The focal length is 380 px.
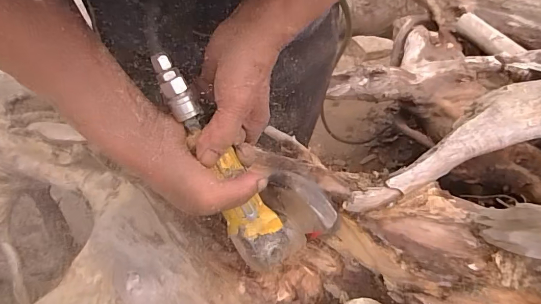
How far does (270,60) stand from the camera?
0.355 meters

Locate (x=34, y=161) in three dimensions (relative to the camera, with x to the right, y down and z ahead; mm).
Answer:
(-354, 14, 578)

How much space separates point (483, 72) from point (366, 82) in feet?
1.052

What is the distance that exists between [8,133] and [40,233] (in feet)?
0.647

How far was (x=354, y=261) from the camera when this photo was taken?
1.484ft

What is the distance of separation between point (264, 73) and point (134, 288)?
25.5 centimetres

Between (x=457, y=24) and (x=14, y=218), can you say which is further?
(x=457, y=24)

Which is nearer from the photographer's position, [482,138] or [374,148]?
[482,138]

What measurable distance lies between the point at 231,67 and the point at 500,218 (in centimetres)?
27.9

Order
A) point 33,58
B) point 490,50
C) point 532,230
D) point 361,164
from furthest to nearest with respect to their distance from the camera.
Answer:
point 361,164
point 490,50
point 532,230
point 33,58

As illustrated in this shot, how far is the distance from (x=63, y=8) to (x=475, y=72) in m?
0.957

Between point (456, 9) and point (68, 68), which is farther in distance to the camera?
point (456, 9)

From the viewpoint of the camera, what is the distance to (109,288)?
1.419 feet

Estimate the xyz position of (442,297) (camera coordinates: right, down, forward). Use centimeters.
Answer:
(16.7, 14.2, 37.4)

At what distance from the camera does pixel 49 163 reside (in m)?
0.571

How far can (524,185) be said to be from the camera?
73.5cm

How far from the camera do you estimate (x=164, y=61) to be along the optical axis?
34.2 cm

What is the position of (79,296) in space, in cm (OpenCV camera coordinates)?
(-23.0, 17.4, 46.5)

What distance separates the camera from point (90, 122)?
0.320m

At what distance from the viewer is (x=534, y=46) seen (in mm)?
1064

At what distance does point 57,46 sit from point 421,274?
386 millimetres

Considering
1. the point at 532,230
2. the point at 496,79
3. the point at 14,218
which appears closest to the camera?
the point at 532,230

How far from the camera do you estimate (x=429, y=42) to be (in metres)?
1.163
